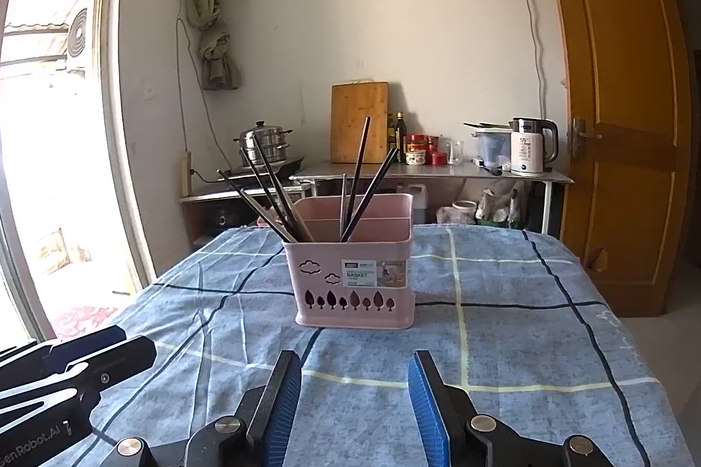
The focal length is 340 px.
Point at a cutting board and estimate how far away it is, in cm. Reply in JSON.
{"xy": [352, 103], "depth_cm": 159.6}
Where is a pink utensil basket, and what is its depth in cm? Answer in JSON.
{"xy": [355, 282], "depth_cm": 38.3}
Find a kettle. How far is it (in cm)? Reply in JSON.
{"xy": [528, 150], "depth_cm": 112.7}
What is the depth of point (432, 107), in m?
1.550
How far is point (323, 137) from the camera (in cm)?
175.5
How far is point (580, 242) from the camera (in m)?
1.315
